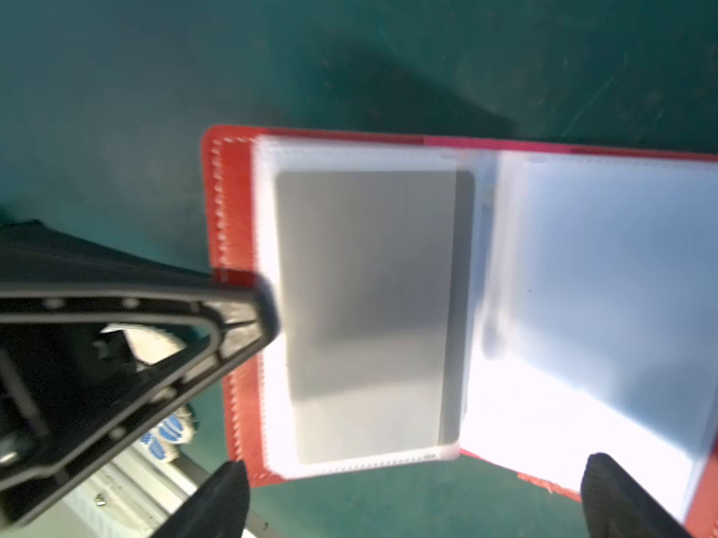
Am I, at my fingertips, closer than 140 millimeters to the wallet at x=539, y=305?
Yes
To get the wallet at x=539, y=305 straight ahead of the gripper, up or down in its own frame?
Up
